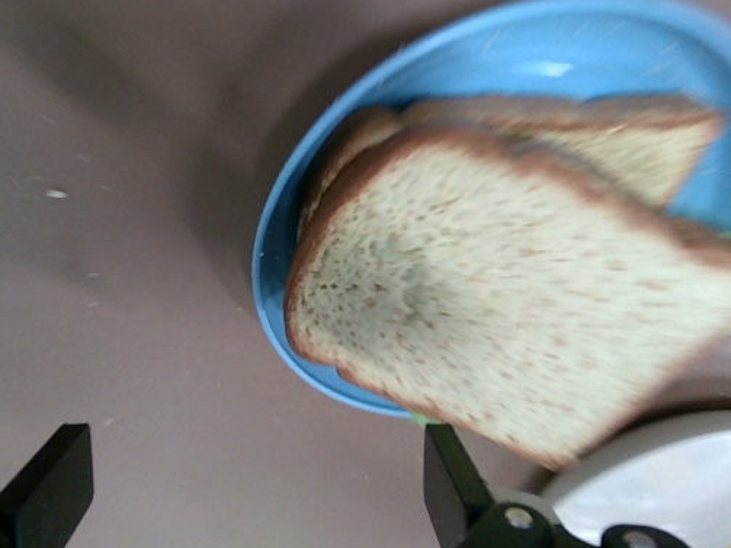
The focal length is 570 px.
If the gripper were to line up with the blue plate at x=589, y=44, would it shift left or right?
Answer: Right.
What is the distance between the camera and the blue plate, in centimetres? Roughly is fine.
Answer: Roughly 18cm.
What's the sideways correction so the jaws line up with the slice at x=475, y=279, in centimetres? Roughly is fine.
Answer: 7cm right.
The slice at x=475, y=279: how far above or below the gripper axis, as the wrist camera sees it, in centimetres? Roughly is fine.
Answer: 4cm up.
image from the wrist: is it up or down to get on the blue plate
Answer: Up.
